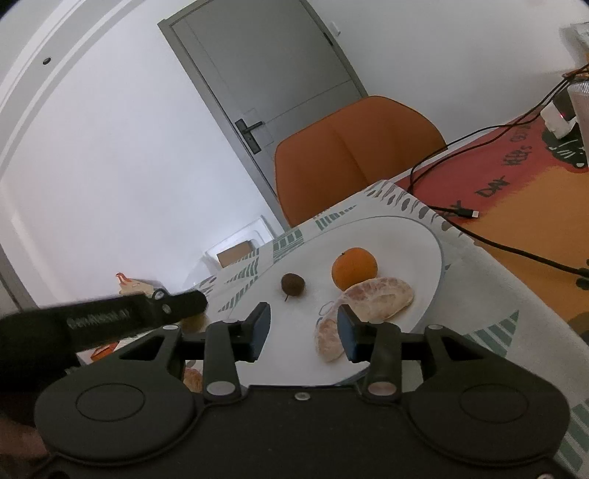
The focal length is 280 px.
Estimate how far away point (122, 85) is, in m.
1.341
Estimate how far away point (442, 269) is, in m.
0.165
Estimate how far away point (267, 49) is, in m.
1.371
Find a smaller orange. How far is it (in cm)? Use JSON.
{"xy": [354, 266], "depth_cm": 23.9}
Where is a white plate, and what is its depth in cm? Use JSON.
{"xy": [405, 250], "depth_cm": 22.6}
